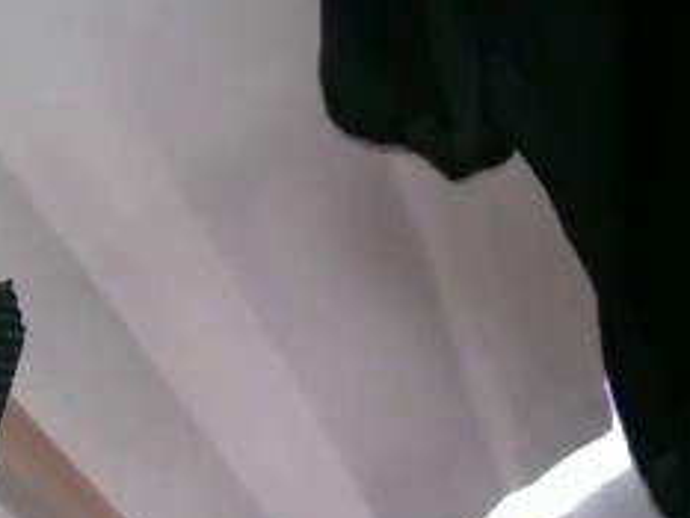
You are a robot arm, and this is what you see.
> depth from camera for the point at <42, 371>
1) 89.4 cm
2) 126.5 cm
1
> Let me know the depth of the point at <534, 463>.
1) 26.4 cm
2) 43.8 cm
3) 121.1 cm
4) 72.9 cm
3
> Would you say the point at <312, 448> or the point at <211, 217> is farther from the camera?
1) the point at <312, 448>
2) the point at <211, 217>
1
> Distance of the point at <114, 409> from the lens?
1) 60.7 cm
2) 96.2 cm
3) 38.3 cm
2
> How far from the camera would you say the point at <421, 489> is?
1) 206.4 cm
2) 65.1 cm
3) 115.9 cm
3
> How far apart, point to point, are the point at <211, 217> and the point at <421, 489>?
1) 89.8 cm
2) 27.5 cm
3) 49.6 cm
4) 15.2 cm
3
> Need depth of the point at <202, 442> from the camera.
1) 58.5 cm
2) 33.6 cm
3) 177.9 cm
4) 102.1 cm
4
